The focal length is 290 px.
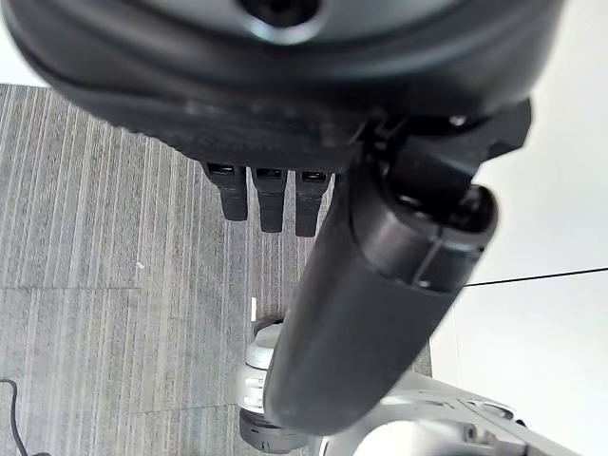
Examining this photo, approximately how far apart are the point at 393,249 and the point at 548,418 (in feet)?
1.822

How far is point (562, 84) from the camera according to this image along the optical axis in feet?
1.313

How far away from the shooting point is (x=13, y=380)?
1.573ft

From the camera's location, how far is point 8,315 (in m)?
0.498

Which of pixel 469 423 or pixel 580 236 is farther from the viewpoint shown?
pixel 580 236

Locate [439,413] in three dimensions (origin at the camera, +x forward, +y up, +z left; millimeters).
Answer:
(110, -67, -47)

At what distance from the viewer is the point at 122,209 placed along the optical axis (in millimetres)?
583

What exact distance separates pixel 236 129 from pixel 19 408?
2.336 ft

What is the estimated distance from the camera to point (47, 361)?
19.64 inches

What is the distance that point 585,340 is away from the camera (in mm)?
372

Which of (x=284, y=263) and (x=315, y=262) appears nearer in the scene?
(x=315, y=262)

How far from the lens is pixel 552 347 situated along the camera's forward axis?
1.362ft

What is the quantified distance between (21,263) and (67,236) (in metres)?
0.087

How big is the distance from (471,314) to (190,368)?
22.09 inches

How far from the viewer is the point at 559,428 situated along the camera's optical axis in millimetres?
401

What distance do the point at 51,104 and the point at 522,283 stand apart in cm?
96.4

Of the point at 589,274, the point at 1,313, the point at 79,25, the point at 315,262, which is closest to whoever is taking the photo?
the point at 79,25

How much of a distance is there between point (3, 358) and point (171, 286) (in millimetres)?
288

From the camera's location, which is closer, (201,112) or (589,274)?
(201,112)

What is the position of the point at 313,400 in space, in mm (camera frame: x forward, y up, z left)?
(86, -48, 1)

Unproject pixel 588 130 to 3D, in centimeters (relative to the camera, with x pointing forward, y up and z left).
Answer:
(36.8, 14.0, -35.2)

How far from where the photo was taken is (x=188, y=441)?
0.523 meters

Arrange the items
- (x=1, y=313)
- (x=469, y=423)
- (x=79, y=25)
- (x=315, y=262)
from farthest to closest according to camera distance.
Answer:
1. (x=1, y=313)
2. (x=469, y=423)
3. (x=315, y=262)
4. (x=79, y=25)
